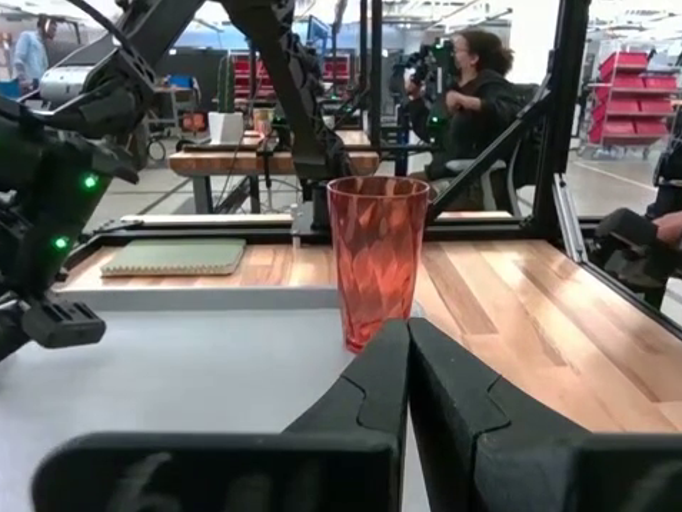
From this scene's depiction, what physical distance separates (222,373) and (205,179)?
1383mm

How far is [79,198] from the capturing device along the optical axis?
14.78 inches

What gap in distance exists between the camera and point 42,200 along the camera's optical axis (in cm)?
36.3

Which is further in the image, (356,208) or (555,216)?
(555,216)

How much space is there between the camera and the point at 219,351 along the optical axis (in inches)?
18.15

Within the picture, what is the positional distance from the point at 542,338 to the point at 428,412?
430 mm

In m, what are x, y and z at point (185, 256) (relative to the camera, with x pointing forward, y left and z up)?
(0.684, 0.224, -0.001)

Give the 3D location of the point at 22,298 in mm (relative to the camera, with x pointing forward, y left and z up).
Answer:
(385, 256, -34)

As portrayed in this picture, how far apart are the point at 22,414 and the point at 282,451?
438 millimetres

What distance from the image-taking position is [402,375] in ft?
0.243

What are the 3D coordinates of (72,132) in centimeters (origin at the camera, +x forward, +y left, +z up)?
(36.7, 20.6, 9.5)

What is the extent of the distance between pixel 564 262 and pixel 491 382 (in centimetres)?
65.9

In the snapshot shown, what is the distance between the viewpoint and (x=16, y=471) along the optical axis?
1.055ft

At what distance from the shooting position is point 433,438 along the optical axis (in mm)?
79

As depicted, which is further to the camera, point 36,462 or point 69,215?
point 69,215

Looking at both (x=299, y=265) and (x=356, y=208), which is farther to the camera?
(x=299, y=265)

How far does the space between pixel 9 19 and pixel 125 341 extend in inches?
222.45

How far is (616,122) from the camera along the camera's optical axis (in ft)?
14.804

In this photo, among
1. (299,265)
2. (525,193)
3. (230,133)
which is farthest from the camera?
(230,133)

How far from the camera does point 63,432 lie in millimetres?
357

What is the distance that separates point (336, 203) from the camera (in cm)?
39.9

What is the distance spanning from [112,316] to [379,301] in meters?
0.315

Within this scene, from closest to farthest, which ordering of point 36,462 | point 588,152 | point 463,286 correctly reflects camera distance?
point 36,462 < point 463,286 < point 588,152
